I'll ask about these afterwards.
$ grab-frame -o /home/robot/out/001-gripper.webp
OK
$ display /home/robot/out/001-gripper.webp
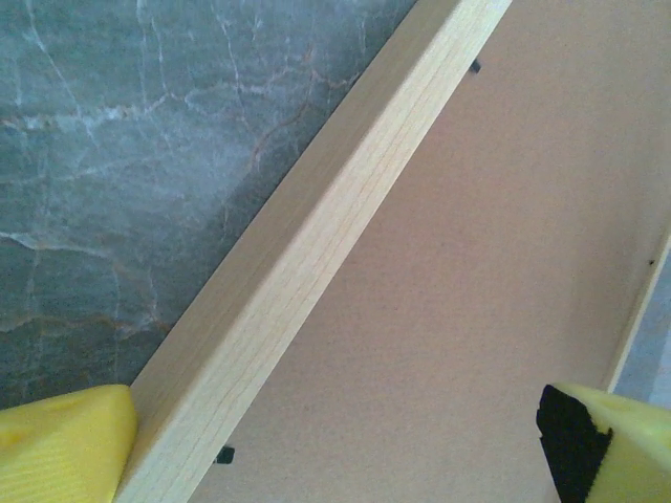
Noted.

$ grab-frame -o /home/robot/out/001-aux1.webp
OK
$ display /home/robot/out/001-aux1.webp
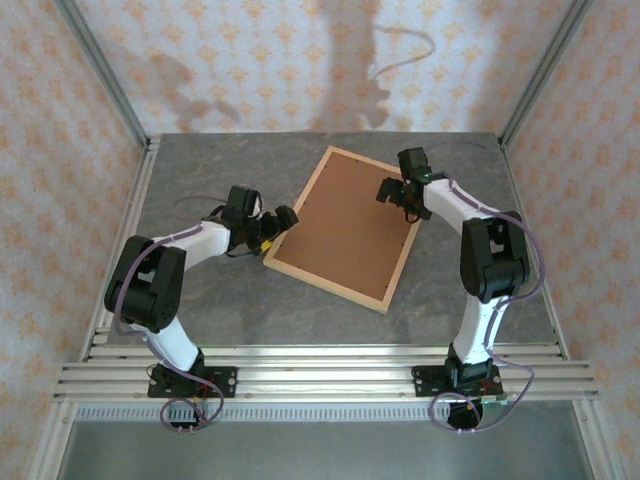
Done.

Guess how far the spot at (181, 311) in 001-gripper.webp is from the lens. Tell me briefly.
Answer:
The camera is 5 in from the spot at (181, 311) in 001-gripper.webp.
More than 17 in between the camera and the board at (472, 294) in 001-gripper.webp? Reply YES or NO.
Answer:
NO.
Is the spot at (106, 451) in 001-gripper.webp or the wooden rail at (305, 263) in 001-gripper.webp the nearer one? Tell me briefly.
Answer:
The spot at (106, 451) in 001-gripper.webp is the nearer one.
